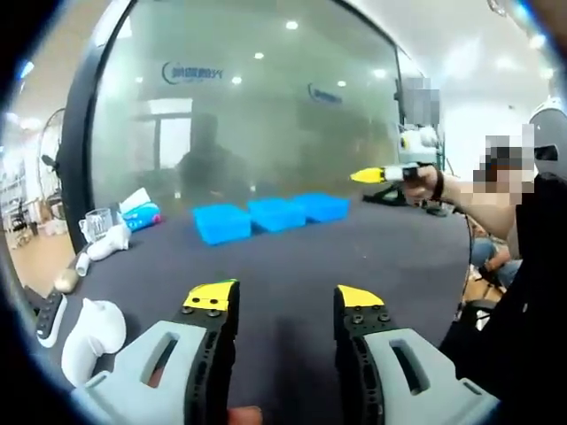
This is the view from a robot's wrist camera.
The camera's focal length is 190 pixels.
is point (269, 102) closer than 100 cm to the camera yep
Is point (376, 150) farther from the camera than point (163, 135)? yep
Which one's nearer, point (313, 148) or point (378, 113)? Point (313, 148) is closer to the camera.
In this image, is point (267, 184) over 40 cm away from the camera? yep
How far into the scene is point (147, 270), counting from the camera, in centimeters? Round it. Roughly 25 cm from the viewpoint.
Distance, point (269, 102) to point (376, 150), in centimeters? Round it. Looks like 79 cm.
